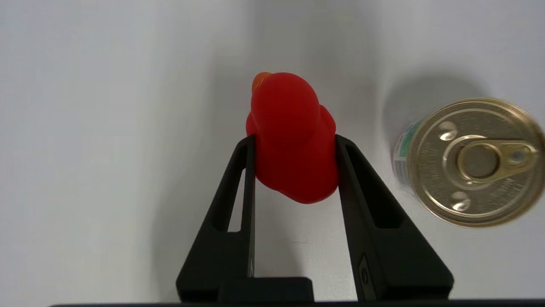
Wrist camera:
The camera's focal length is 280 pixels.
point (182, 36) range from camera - 19.7 cm
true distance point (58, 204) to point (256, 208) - 15.6 cm
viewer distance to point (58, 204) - 21.0 cm
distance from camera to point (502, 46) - 17.1 cm
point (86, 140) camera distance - 20.6 cm
